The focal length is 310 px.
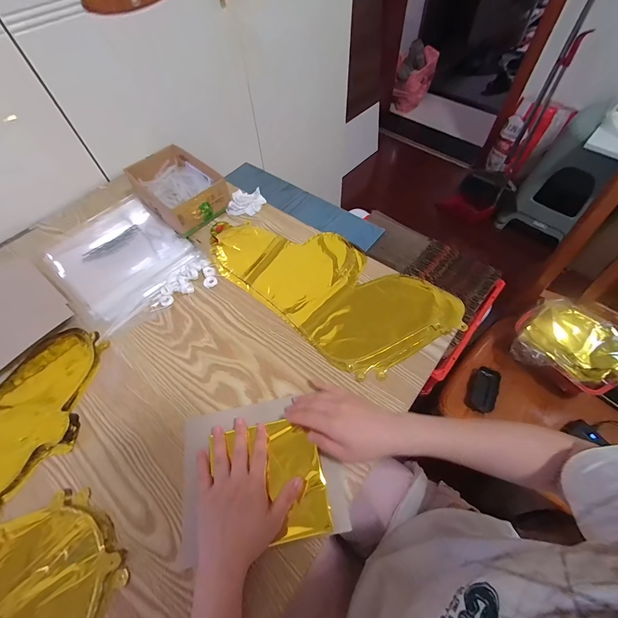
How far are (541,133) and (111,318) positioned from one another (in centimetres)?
187.4

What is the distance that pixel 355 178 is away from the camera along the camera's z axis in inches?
88.37

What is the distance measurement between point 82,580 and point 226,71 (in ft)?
3.557

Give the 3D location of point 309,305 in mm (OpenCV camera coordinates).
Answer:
(0, -6, 513)

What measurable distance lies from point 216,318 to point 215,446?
0.201 metres

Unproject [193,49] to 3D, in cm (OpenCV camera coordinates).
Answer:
(-29.9, -67.5, 79.9)

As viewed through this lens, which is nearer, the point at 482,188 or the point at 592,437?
the point at 592,437

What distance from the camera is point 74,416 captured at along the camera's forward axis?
42.4cm

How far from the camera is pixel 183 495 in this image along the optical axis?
0.378 meters

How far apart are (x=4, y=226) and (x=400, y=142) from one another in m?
2.102

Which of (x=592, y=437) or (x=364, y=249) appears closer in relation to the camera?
(x=364, y=249)

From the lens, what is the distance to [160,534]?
1.171 feet

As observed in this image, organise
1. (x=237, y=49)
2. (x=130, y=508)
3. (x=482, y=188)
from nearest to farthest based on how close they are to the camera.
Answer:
1. (x=130, y=508)
2. (x=237, y=49)
3. (x=482, y=188)

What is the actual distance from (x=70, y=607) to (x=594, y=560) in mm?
496

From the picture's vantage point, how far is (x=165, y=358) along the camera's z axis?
0.476 m

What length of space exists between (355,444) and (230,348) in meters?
0.235

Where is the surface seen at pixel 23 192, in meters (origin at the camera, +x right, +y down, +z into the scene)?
(-0.632, -0.257, 0.681)

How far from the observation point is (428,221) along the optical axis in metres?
1.767

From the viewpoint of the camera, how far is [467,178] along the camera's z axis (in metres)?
1.657

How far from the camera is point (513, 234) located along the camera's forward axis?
5.107ft

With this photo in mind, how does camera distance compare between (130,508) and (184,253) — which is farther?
(184,253)

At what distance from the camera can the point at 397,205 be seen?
6.974 ft

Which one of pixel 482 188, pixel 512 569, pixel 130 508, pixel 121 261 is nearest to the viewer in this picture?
pixel 512 569
